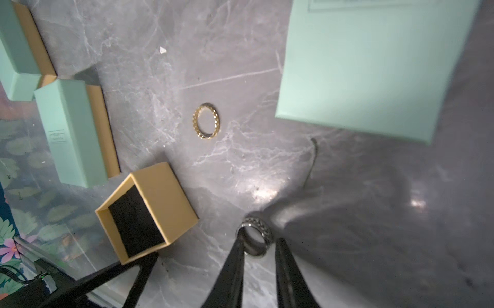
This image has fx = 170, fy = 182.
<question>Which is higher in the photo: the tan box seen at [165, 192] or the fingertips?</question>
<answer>the tan box seen at [165, 192]</answer>
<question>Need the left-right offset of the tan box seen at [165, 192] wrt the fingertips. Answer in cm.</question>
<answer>left by 6.2 cm</answer>
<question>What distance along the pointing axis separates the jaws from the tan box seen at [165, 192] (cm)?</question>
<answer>3.1 cm</answer>
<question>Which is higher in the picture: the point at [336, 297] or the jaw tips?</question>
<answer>the jaw tips</answer>
